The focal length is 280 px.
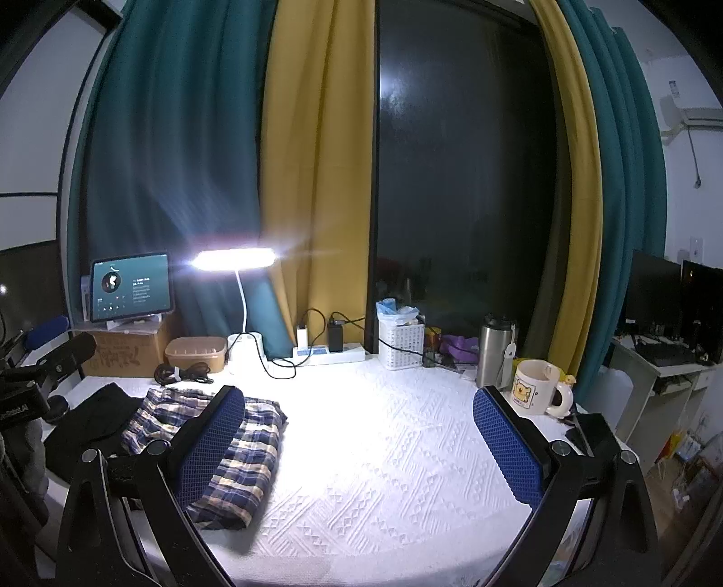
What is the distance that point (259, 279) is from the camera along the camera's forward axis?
0.589m

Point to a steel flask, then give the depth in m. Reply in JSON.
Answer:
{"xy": [496, 357], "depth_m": 0.520}

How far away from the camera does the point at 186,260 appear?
0.602 meters

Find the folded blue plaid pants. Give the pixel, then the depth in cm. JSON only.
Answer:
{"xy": [252, 458], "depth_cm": 34.2}

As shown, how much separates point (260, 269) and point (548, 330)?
85.2cm

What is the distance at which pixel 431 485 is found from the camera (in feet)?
1.067

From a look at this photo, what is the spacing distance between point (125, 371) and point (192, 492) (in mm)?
690

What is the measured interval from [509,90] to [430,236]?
0.678 m

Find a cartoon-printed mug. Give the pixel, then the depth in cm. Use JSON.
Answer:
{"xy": [536, 393], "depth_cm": 43.4}

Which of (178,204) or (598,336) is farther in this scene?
(598,336)

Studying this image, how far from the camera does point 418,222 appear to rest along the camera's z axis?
0.735 metres

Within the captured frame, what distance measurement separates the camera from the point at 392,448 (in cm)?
40.9

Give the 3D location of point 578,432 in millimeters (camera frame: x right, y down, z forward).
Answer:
(391, 221, 347)

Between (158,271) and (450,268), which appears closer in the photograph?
(158,271)

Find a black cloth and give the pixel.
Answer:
(93,422)

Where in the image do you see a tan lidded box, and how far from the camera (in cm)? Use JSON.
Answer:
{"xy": [195, 353], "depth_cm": 57.8}

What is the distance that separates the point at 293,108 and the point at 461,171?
0.514 metres

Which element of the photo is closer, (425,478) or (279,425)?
(425,478)

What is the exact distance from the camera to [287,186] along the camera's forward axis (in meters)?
0.549

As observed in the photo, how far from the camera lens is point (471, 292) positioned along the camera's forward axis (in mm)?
815

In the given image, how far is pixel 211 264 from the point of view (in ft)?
1.607

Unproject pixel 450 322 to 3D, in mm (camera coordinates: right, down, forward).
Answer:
(272, 41, 806)

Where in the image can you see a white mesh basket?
(401,341)
